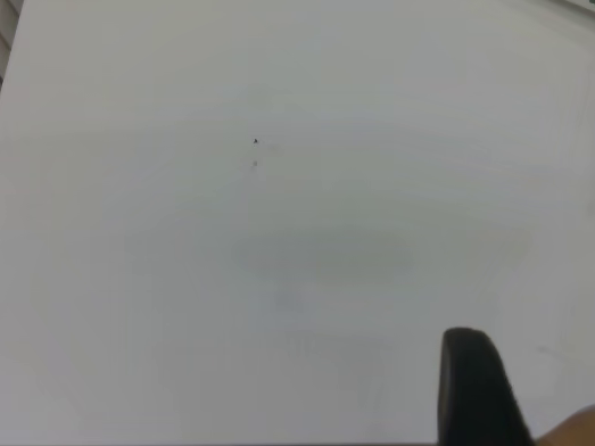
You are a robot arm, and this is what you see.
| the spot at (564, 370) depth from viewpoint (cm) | 46 |
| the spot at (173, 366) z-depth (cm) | 48 |
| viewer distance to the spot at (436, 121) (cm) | 55 |
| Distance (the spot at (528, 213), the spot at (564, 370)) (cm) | 12 |
